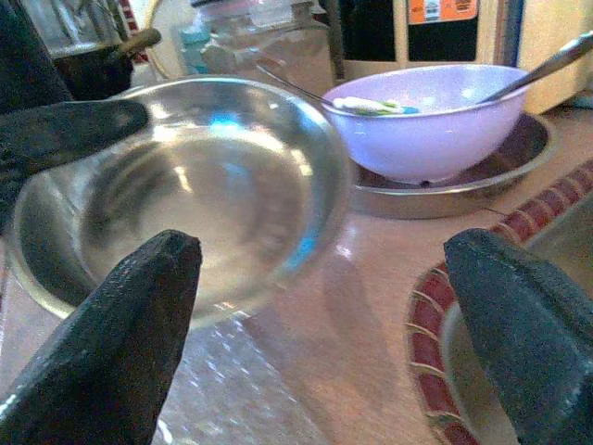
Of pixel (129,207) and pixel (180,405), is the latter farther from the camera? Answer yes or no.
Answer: no
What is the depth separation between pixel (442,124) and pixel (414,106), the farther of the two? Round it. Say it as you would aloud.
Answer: four inches
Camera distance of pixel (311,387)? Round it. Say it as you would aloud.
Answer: six inches
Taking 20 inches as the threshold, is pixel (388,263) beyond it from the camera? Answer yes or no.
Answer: no
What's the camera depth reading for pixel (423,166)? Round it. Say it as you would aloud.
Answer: ten inches
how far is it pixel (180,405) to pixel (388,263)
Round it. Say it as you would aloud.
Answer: five inches
